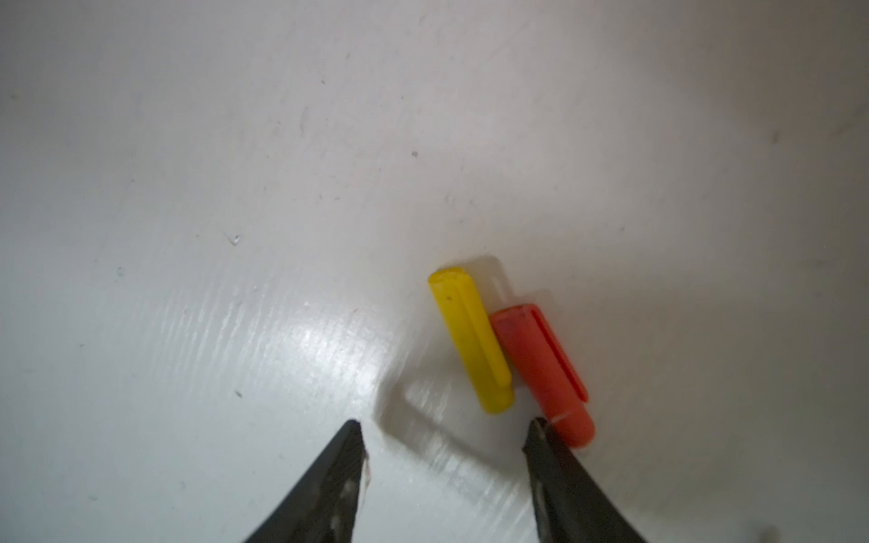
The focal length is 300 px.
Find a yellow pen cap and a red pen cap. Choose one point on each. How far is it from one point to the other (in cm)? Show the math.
Yellow pen cap: pixel (469, 338), depth ≈ 8.8 cm
Red pen cap: pixel (546, 372), depth ≈ 8.6 cm
Offset across the image ≈ 2.3 cm
Depth offset = 8.8 - 8.6 = 0.2 cm
Straight-line distance = √(offset across the image² + depth offset²) = √(2.3² + 0.2²) = 2.3 cm
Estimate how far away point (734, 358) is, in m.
0.086
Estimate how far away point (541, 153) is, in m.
0.088
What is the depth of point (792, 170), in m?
0.080
